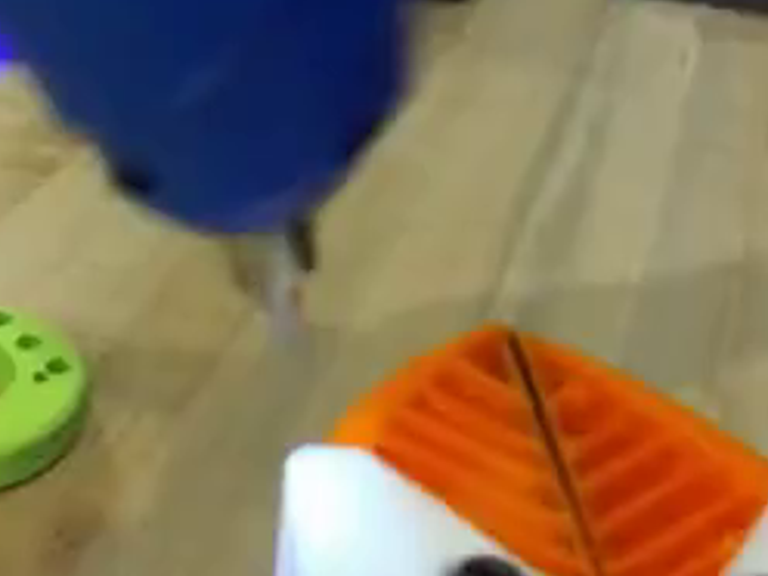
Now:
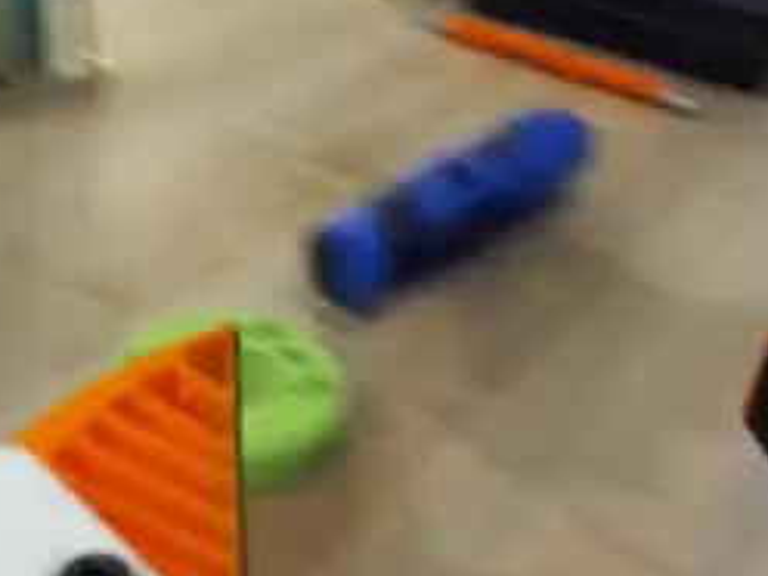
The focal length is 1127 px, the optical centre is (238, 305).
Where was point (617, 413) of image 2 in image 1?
[356, 336]
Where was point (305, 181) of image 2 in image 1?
[20, 156]
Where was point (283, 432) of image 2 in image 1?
[25, 421]
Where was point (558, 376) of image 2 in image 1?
[296, 311]
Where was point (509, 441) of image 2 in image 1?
[255, 385]
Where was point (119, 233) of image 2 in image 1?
out of view
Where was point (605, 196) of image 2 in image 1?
hidden
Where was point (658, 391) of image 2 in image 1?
[391, 307]
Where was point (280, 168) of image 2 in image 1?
out of view
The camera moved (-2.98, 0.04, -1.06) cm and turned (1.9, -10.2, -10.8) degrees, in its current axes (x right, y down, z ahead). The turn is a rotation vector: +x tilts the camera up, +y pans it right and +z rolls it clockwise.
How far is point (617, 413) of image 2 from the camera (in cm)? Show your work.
In image 1: (356, 336)
Lens distortion: small
Corrected for the turn = (356, 336) rotated by (-1.9, 10.2, 10.8) degrees = (552, 417)
Shift in x = 552 - 617 = -65 px
Pixels from centre = 552 - 238 = 314 px
Depth = (focal length * move right - pixels from centre * move ahead) / shift = (1127 * (-2.98) - 314 * (-1.06)) / (-65) = (-3358.46 - (-332.84)) / (-65) = -3025.62 / (-65) = 46.5 cm
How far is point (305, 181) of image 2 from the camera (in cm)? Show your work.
In image 1: (20, 156)
Lens distortion: small
Corrected for the turn = (20, 156) rotated by (-1.9, 10.2, 10.8) degrees = (250, 177)
Shift in x = 250 - 305 = -55 px
Pixels from centre = 250 - 238 = 12 px
Depth = (focal length * move right - pixels from centre * move ahead) / shift = (1127 * (-2.98) - 12 * (-1.06)) / (-55) = (-3358.46 - (-12.72)) / (-55) = -3345.74 / (-55) = 60.8 cm
